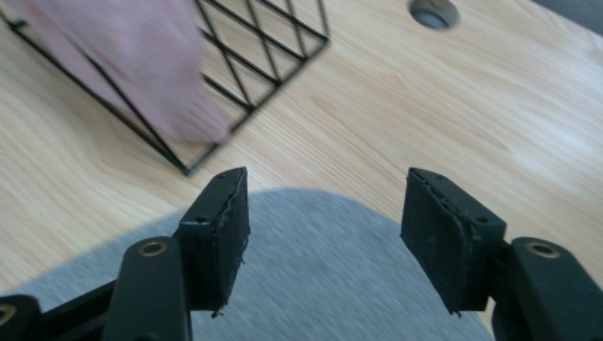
Please report the distance between the lens and the spot at pixel column 37, row 40. In inches, please.
Answer: 9.2 inches.
Quick one: the spot at pixel column 582, row 179 nearer the lens than the spot at pixel column 319, row 276? Yes or no?
Answer: No.
Give me the range from the camera to the spot at pixel column 316, row 122. In inches, please.
Answer: 8.9 inches.
